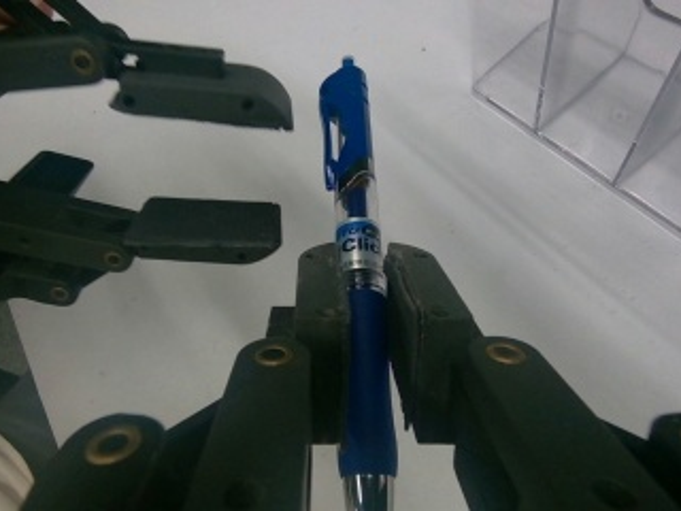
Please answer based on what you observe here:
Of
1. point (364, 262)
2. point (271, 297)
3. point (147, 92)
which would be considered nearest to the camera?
point (364, 262)

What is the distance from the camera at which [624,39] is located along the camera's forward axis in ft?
0.718

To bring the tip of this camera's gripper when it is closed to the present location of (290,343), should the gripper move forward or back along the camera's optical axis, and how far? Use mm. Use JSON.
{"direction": "back", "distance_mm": 42}

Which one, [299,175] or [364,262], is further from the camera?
[299,175]

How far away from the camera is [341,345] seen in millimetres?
74

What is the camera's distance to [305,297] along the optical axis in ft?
0.260

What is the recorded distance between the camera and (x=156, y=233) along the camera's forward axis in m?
0.134

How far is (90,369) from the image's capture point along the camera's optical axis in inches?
9.50

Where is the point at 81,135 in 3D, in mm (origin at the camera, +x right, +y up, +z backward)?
(-179, 83, -311)

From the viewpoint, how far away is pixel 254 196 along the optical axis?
0.249 meters

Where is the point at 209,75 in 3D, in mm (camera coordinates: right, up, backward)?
(-33, 45, -115)

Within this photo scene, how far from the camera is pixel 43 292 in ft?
0.457

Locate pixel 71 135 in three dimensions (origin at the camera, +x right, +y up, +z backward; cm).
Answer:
(-18.8, 8.4, -31.4)

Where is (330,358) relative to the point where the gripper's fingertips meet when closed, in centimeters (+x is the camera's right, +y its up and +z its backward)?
(-0.6, -1.0, 3.9)

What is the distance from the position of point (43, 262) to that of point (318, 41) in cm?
20.6

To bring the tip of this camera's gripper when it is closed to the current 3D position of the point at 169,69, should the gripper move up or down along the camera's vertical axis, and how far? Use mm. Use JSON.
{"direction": "up", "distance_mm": 53}

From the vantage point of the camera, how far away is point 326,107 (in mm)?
137

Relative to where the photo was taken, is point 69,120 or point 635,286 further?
point 69,120

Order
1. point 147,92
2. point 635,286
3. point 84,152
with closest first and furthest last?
point 147,92 → point 635,286 → point 84,152

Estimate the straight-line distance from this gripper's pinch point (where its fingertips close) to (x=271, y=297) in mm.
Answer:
120

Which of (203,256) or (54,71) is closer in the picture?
(54,71)

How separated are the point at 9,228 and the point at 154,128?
7.34 inches

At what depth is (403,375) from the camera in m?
0.081

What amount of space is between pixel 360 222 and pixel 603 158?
155 millimetres

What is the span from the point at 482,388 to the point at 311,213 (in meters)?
0.179

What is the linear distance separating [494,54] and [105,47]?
0.196 m

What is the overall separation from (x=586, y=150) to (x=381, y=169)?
91 mm
